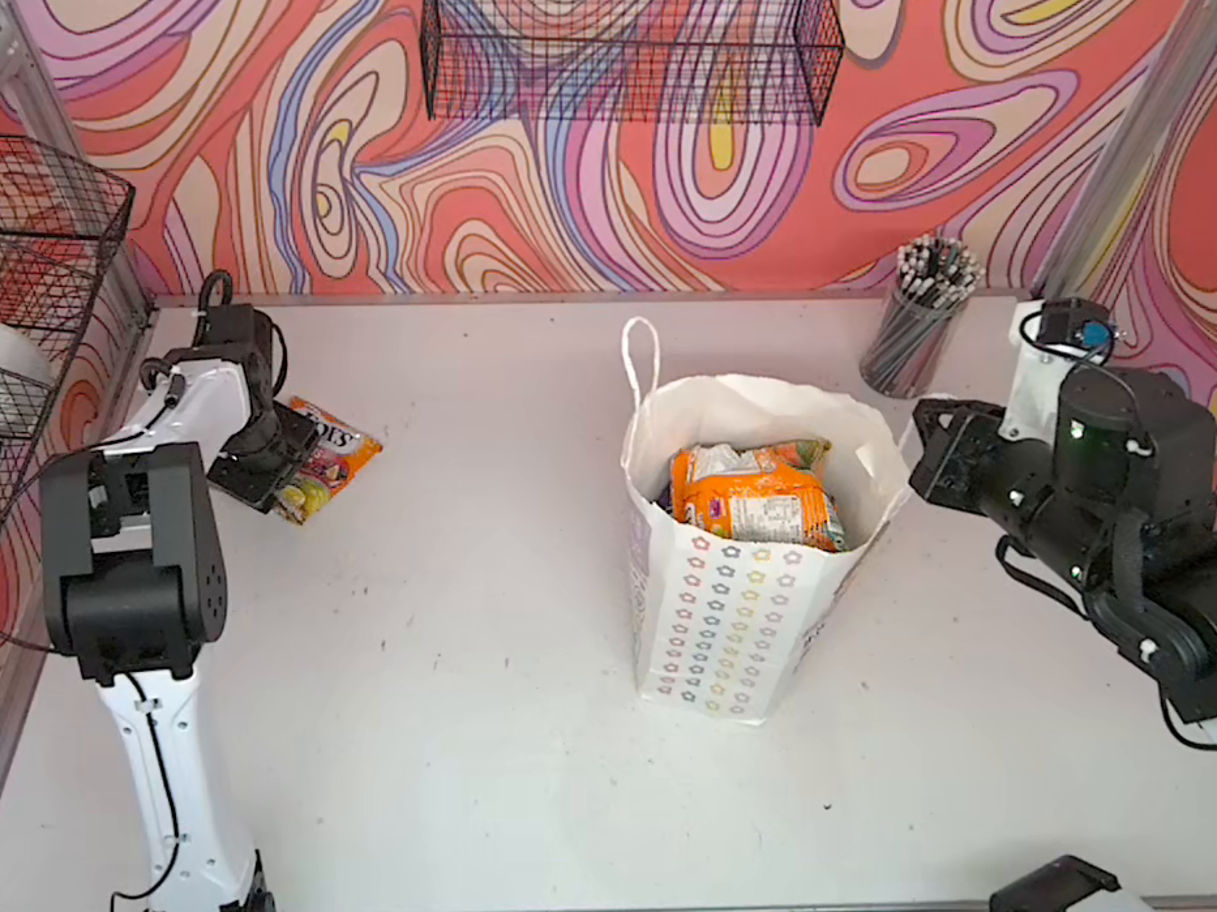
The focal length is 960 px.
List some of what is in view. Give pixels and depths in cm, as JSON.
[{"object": "cup of striped straws", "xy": [938, 275], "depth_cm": 101.6}]
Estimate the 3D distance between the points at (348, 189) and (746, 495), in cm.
63.3
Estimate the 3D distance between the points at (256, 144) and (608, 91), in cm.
41.0
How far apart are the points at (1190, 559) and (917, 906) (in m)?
0.460
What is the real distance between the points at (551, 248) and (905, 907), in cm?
80.9
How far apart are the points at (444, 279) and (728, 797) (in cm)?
71.7
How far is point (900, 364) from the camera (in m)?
1.108
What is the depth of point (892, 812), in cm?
84.1
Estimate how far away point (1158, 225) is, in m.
1.072
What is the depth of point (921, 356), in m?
1.096
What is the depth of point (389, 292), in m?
1.274
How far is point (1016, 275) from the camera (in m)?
1.285
